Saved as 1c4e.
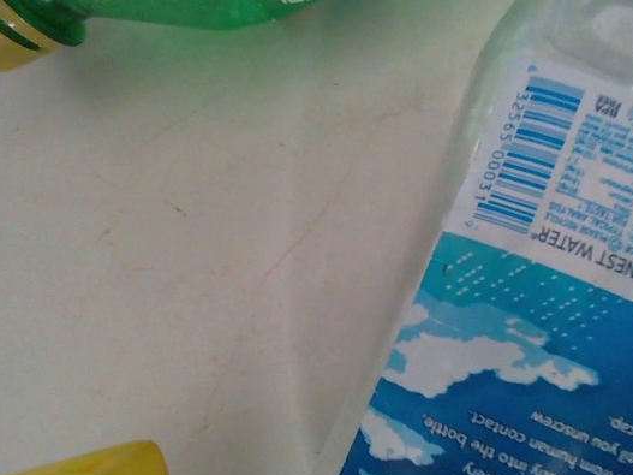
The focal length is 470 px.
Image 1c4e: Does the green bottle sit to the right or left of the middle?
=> left
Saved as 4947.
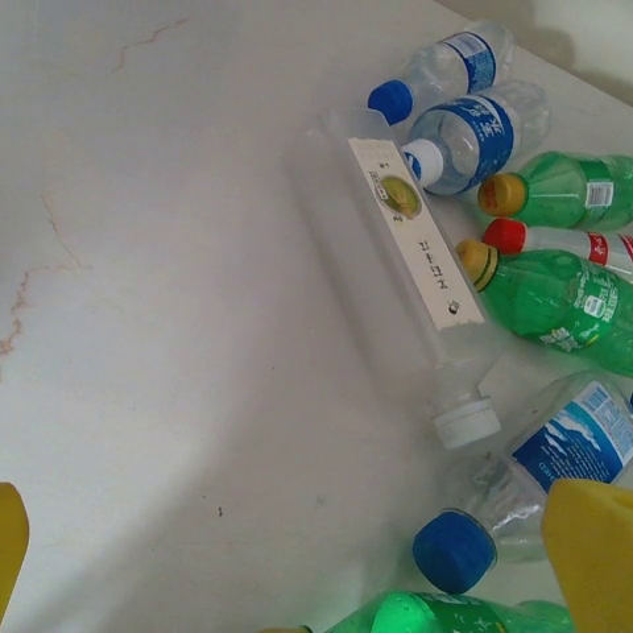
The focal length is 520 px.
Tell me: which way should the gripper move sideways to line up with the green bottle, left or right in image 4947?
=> right
